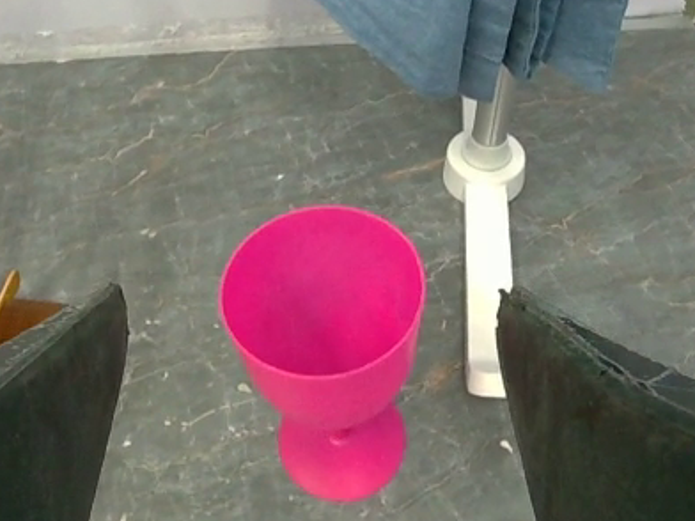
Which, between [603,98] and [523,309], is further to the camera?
[603,98]

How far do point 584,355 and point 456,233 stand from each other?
15.55 inches

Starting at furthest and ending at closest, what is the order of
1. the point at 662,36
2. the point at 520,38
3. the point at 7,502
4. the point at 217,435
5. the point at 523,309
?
1. the point at 662,36
2. the point at 217,435
3. the point at 520,38
4. the point at 523,309
5. the point at 7,502

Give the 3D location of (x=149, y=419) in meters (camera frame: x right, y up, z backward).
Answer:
(-0.122, -0.097, -0.424)

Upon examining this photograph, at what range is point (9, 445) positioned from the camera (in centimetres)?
9.2

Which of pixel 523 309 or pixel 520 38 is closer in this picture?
pixel 523 309

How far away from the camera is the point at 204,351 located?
1.474 ft

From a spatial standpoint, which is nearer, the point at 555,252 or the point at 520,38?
the point at 520,38

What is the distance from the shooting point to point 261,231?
298mm

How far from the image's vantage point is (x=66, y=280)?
0.485m

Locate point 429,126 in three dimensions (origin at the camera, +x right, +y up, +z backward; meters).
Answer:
(0.066, 0.109, -0.559)

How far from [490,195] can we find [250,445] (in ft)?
0.768

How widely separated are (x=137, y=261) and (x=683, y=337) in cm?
36.9

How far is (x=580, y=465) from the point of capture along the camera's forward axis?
0.352 ft

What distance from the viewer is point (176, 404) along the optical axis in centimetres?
42.9

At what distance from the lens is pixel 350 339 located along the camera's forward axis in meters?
0.354

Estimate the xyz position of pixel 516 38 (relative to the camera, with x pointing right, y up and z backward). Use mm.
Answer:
(78, 103, -318)

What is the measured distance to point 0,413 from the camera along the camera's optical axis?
0.294 feet

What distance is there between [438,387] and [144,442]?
0.596 ft

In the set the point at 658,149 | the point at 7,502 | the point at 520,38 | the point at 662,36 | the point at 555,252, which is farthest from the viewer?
the point at 662,36

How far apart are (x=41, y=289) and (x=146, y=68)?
240 mm

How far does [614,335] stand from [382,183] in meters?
0.195

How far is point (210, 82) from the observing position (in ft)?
1.973
